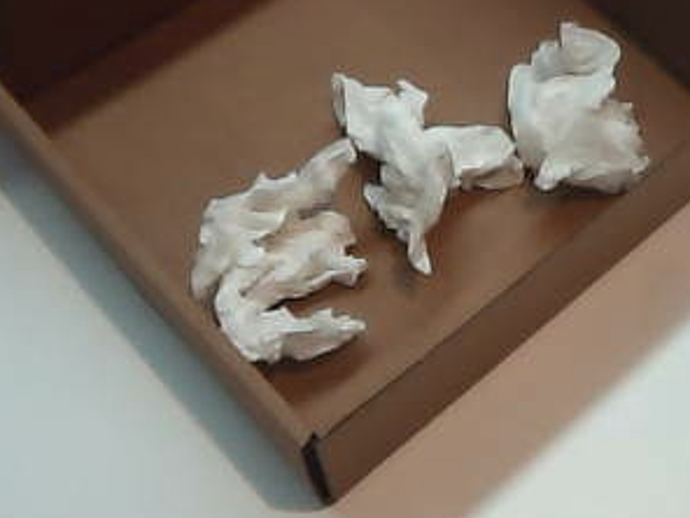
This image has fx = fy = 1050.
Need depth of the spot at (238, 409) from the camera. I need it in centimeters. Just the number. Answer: 33.6
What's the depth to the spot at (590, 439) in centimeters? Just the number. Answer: 32.3
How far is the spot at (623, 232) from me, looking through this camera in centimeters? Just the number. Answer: 32.3
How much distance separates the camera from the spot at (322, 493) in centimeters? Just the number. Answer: 30.3
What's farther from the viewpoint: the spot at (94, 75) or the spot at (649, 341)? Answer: spot at (94, 75)
